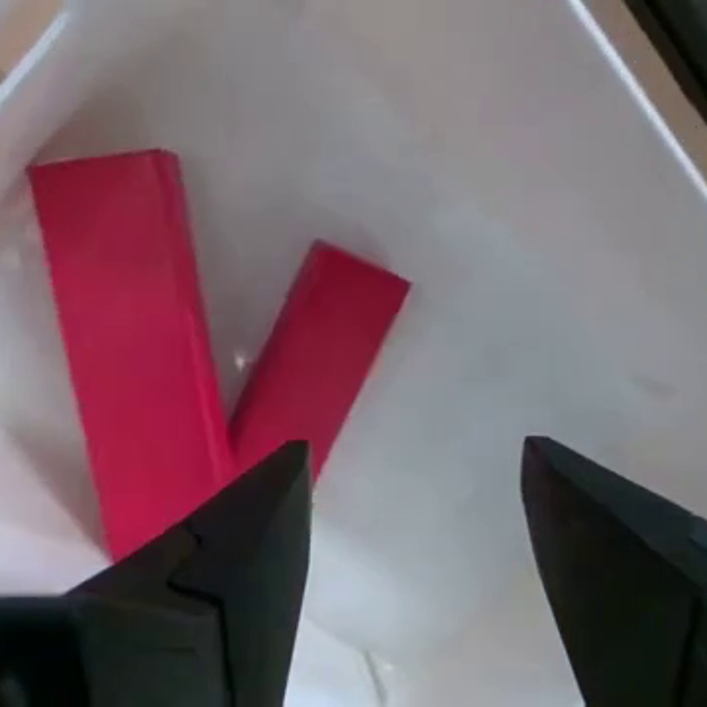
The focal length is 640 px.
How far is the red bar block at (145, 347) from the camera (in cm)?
14.3
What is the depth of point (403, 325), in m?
0.184
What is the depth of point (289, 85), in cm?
15.8
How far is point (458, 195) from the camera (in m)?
0.177
